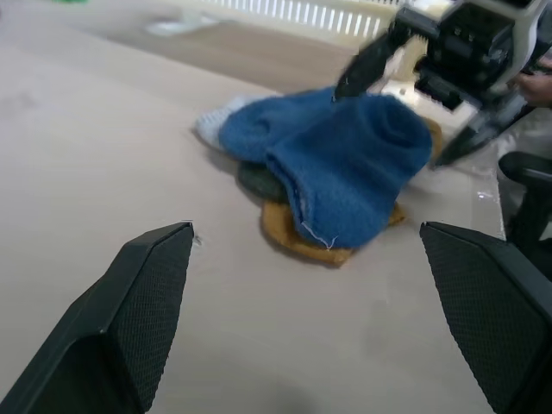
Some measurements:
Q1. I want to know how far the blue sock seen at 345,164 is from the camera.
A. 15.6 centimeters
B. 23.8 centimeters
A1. B

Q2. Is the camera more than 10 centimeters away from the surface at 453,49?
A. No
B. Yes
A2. B

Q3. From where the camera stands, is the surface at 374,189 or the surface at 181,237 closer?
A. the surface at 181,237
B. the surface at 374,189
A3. A

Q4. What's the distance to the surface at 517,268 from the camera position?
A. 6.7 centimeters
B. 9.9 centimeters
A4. A

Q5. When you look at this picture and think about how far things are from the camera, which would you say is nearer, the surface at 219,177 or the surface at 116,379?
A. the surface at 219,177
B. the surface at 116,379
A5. B

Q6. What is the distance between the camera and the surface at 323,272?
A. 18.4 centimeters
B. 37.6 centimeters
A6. A

